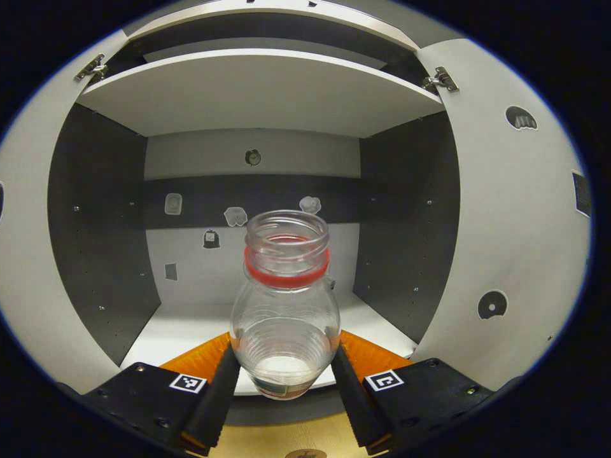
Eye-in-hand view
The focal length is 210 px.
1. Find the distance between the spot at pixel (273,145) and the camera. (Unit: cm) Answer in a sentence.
Looking through the camera, the spot at pixel (273,145) is about 41.2 cm away.
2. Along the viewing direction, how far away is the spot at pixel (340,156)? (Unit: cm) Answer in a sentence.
Along the camera's viewing axis, the spot at pixel (340,156) is 45.7 cm out.
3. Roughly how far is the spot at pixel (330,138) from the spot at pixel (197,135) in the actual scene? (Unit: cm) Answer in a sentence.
The spot at pixel (197,135) lies at a distance from the spot at pixel (330,138) of about 30.6 cm.
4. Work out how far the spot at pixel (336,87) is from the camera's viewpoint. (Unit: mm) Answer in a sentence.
The distance between the lens and the spot at pixel (336,87) is 216 mm.
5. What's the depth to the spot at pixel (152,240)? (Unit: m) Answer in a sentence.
The estimated depth of the spot at pixel (152,240) from the camera is 0.365 m.
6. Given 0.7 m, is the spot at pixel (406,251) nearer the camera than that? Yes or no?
yes
